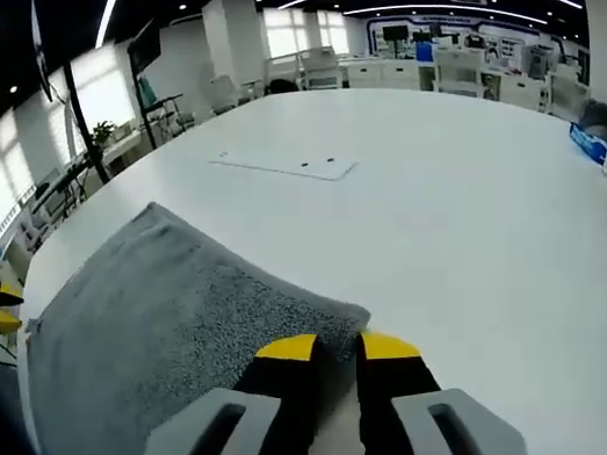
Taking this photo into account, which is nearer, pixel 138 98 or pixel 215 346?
pixel 215 346

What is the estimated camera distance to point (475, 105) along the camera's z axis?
1.508 ft

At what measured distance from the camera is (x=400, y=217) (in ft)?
0.659

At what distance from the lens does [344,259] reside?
179 mm

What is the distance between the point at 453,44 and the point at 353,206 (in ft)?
10.652

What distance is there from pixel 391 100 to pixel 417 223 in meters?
0.504

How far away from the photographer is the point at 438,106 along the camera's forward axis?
0.463m

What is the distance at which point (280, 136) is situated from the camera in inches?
17.51

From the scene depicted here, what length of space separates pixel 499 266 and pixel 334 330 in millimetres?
128

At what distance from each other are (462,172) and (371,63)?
2506 mm

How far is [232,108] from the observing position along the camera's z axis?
2.979 m

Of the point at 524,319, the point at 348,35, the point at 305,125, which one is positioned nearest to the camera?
the point at 524,319

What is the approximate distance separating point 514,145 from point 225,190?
1.457ft

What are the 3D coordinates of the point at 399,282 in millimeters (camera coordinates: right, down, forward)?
(63, 37, 152)

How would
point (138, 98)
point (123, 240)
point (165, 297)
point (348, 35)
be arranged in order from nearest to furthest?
point (165, 297)
point (123, 240)
point (138, 98)
point (348, 35)

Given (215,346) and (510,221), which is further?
(510,221)

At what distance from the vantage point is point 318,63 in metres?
2.333

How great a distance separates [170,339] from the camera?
0.424ft

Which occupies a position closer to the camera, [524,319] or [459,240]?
[524,319]

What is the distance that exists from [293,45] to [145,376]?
20.337 feet

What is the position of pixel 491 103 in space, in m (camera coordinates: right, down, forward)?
(0.509, -0.347, 0.467)

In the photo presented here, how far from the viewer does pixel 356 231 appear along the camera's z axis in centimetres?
20.0

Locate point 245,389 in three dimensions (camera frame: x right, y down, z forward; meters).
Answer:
(-0.020, 0.051, 0.064)
